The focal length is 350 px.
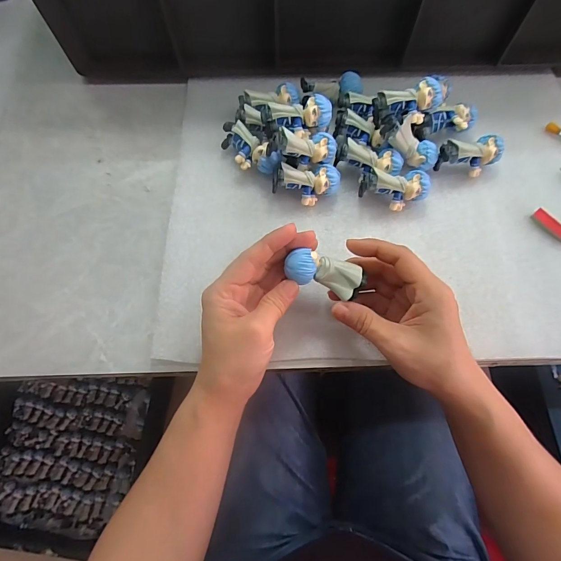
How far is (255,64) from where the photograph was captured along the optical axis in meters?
0.382

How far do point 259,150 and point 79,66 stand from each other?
24.0cm

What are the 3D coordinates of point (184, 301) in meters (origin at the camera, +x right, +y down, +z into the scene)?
(-0.082, 0.018, 0.301)

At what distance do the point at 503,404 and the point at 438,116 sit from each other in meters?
0.265

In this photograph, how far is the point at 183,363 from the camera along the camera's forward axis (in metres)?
0.285

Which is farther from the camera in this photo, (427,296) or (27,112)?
(27,112)

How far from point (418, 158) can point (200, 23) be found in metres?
0.247

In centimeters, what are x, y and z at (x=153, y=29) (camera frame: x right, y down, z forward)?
(-12.6, -24.8, 34.7)

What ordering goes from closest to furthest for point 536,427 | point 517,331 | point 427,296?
point 427,296 → point 517,331 → point 536,427

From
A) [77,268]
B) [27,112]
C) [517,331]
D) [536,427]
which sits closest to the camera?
[517,331]

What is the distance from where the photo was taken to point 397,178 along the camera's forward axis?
12.40 inches

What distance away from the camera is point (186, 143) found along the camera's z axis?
14.25 inches

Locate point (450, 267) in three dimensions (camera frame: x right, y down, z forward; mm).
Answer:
(152, -12, 316)

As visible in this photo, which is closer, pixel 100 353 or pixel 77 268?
pixel 100 353

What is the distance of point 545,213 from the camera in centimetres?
32.8

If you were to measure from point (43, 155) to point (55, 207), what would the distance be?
0.066m

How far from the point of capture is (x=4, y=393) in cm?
93.0

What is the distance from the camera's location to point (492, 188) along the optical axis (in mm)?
344

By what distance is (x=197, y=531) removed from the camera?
9.74 inches

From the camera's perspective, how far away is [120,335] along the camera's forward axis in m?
0.300

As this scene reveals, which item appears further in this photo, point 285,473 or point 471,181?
point 285,473

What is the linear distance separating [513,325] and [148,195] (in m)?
0.352
